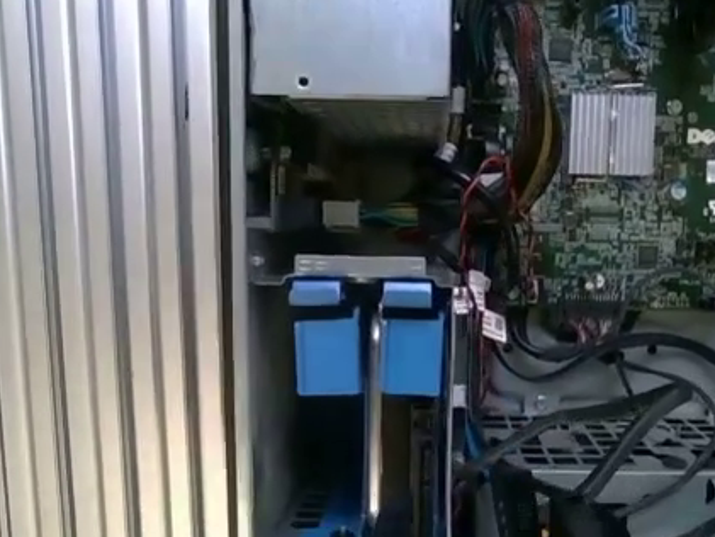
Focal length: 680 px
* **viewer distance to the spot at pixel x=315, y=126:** 0.26 m
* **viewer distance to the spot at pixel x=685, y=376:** 0.36 m
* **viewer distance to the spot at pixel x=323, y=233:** 0.26 m
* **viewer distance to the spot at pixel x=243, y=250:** 0.22 m
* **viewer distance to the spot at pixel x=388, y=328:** 0.23 m
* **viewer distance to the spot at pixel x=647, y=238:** 0.35 m
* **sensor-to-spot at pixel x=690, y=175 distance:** 0.34 m
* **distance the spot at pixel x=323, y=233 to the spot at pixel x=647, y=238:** 0.19 m
